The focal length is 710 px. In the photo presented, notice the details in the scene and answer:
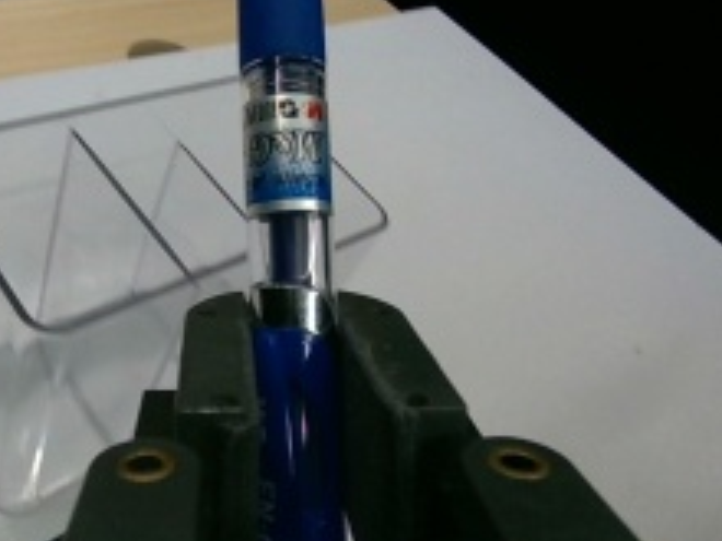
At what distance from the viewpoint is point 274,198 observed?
10.0cm

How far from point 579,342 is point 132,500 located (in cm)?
34.5

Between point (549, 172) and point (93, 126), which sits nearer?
point (93, 126)

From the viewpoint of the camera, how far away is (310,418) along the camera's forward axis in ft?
0.294

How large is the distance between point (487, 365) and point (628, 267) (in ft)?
0.494

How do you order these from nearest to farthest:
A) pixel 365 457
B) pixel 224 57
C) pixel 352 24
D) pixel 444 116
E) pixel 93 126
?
pixel 365 457
pixel 93 126
pixel 224 57
pixel 444 116
pixel 352 24

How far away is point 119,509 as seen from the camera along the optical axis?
5.9 centimetres

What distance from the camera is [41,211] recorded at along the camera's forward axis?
0.189m

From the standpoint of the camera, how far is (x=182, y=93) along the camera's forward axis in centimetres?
20.5

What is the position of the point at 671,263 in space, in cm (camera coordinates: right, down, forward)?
(18.3, -0.3, 46.9)

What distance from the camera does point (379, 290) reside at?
0.341 metres

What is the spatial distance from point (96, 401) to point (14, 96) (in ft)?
0.678

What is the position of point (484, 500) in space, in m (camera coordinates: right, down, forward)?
(0.011, 0.021, 0.066)

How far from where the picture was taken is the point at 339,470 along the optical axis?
3.48 inches

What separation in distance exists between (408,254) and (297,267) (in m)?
0.272

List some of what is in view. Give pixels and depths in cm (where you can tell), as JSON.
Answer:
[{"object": "blue pen", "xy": [283, 119], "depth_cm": 10.2}, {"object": "clear organizer", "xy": [77, 286]}]

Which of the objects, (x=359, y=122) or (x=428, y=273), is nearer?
(x=428, y=273)

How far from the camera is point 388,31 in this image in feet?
1.724
